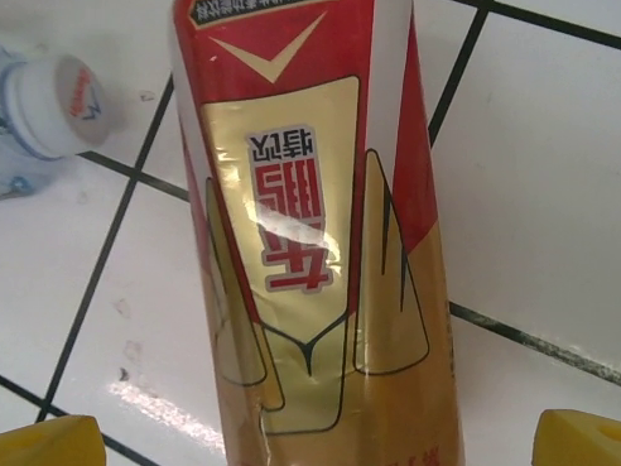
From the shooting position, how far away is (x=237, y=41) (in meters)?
0.12

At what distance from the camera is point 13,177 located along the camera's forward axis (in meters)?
0.17

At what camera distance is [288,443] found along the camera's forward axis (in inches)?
4.36

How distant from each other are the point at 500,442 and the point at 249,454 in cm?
9.0

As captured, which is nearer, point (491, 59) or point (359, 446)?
point (359, 446)

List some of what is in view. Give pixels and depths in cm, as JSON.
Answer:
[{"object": "red bottle", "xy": [307, 239], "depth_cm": 11.2}]

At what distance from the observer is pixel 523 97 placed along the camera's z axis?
6.60 inches

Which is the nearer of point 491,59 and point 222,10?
point 222,10

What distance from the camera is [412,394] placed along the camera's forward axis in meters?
0.11

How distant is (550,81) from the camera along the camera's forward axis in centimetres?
16.6

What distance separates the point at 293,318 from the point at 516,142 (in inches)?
4.08

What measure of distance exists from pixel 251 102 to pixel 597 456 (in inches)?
3.78

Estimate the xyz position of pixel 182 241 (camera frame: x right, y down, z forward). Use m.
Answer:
(-0.049, 0.003, 0.189)

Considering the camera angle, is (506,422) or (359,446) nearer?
(359,446)

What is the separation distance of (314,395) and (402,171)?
2.15 inches

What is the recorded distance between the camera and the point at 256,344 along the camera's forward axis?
0.11 metres

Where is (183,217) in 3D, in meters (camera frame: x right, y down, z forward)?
(-0.048, -0.006, 0.189)

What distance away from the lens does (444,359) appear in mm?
121
